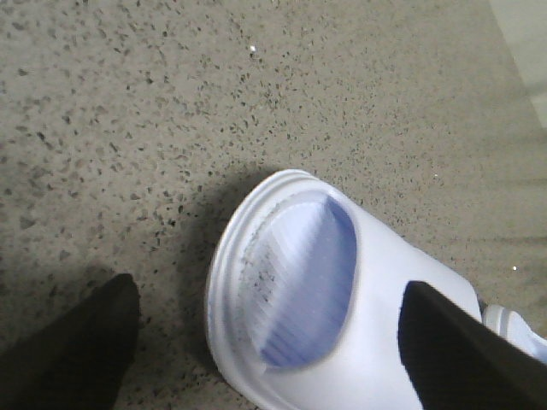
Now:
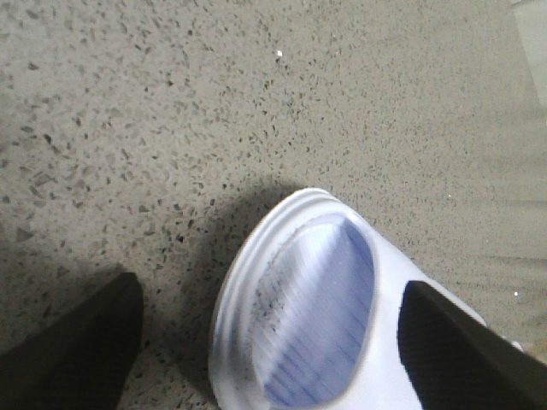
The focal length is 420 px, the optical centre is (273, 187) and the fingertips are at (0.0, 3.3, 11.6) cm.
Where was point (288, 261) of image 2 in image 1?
[274, 236]
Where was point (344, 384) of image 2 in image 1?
[332, 345]
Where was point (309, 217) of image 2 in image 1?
[290, 193]
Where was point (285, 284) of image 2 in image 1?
[274, 258]
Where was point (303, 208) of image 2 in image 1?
[283, 186]
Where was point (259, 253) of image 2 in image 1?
[243, 226]
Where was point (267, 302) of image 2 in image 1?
[256, 273]
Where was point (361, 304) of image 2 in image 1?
[348, 273]
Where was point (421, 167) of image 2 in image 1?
[404, 149]
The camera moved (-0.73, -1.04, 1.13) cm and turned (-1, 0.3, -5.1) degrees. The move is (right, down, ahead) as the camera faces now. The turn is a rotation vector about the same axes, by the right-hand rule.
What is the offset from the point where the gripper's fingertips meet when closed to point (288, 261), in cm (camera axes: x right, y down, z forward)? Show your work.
Match in image 1: (274, 236)
Lens distortion: small
Without the rotation = (274, 236) rotated by (1, -0.3, 5.1) degrees = (268, 228)
Parallax in y = 228 − 261 = -33 px
Pixels from centre = 228 − 187 = 41 px
Depth = (focal length × move down − pixels from centre × move ahead) ÷ parallax = (420 × (-1.04) − 41 × 1.13) ÷ (-33) = (-436.8 − 46.33) ÷ (-33) = -483.13 ÷ (-33) = 14.6 cm
Right of the camera = (x − centre x) × depth ÷ focal length = (288 − 273) × 14.6 ÷ 420 = 0.5 cm
Down from the camera = (y − centre y) × depth ÷ focal length = (261 − 187) × 14.6 ÷ 420 = 2.6 cm
Offset = (right, down, depth) − fingertips = (0.5, 2.6, 14.6) − (0.0, 3.3, 11.6) = (0.5, -0.7, 3.0) cm
Between the fingers? no
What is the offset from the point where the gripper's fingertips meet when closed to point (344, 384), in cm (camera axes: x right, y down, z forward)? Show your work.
Match in image 1: (332, 345)
Lens distortion: small
Without the rotation = (332, 345) rotated by (1, -0.3, 5.1) degrees = (316, 341)
Parallax in y = 341 − 384 = -43 px
Pixels from centre = 341 − 187 = 154 px
Depth = (focal length × move down − pixels from centre × move ahead) ÷ parallax = (420 × (-1.04) − 154 × 1.13) ÷ (-43) = (-436.8 − 174.02) ÷ (-43) = -610.82 ÷ (-43) = 14.2 cm
Right of the camera = (x − centre x) × depth ÷ focal length = (344 − 273) × 14.2 ÷ 420 = 2.4 cm
Down from the camera = (y − centre y) × depth ÷ focal length = (384 − 187) × 14.2 ÷ 420 = 6.7 cm
Offset = (right, down, depth) − fingertips = (2.4, 6.7, 14.2) − (0.0, 3.3, 11.6) = (2.4, 3.4, 2.6) cm
Between the fingers? no
